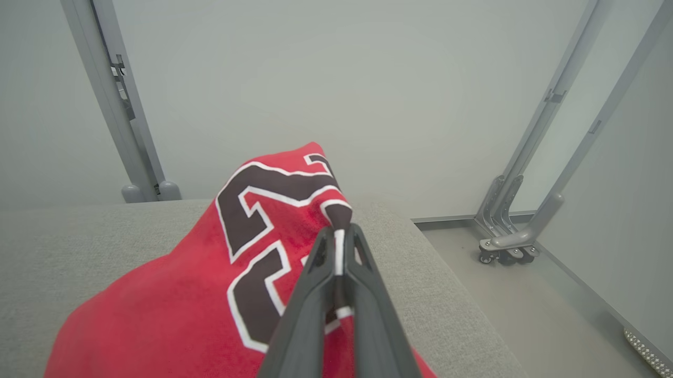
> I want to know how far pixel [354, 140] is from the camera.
0.656 metres.
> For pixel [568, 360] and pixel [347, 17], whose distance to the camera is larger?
Pixel [568, 360].
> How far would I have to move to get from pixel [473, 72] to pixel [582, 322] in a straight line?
0.713 metres.
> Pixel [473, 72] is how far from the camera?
0.621 metres.
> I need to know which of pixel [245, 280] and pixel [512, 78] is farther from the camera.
Pixel [512, 78].
